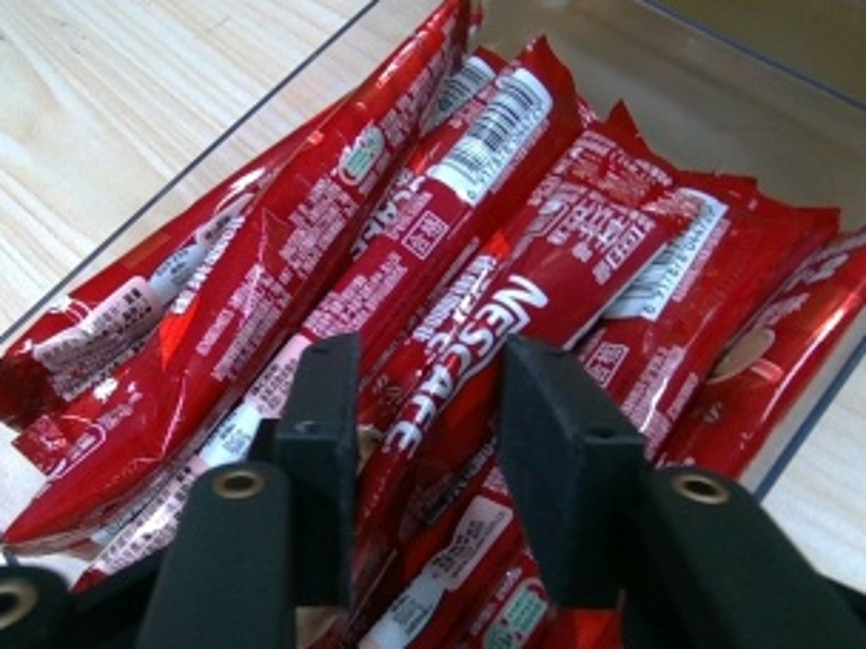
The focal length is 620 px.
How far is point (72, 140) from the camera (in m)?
0.23
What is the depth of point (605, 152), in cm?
14.0
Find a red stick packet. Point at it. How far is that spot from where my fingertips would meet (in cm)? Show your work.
Where the fingertips would meet: at (418, 374), depth ~ 11.2 cm
Red stick packet: at (149, 411), depth ~ 11.0 cm
Ahead = object depth - fingertip depth = 11.0 - 11.2 = -0.2 cm
Right of the fingertips ~ -4.8 cm
Down from the fingertips ~ 0.7 cm
Straight-line distance = sqrt(ahead**2 + right**2 + down**2) = sqrt((-0.2)**2 + (-4.8)**2 + 0.7**2) = 4.9 cm
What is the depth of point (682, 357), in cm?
10.6
